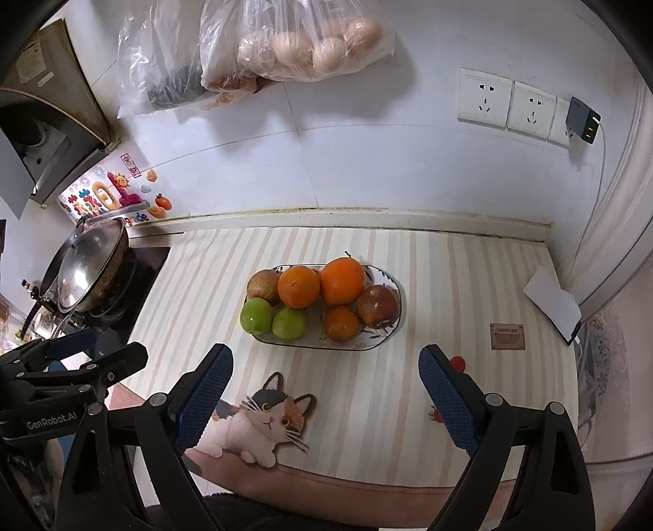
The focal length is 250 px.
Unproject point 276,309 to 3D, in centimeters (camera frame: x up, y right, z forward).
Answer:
(-5.4, -8.4, 42.7)

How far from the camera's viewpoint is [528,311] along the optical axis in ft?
1.200

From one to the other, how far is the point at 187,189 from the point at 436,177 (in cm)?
57.1

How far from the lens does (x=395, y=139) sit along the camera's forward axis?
0.368 meters

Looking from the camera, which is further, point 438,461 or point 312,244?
point 312,244

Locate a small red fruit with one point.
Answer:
[458, 362]

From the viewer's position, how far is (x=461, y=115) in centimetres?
29.4

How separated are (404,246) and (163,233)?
0.726 meters

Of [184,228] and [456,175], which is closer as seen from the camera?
[456,175]

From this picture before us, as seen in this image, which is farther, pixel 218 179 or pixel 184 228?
pixel 184 228

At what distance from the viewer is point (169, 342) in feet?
1.548

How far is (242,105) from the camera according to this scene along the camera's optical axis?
0.350 m

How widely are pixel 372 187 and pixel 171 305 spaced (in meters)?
0.527

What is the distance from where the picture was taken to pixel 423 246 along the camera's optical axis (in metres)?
0.493

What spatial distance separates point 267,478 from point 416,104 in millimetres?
628

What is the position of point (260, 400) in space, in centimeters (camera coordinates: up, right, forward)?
(-20.5, -10.8, 38.0)

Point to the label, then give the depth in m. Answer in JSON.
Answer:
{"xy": [506, 336], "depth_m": 0.355}

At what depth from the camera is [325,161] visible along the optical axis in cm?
43.5

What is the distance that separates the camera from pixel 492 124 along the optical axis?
284mm
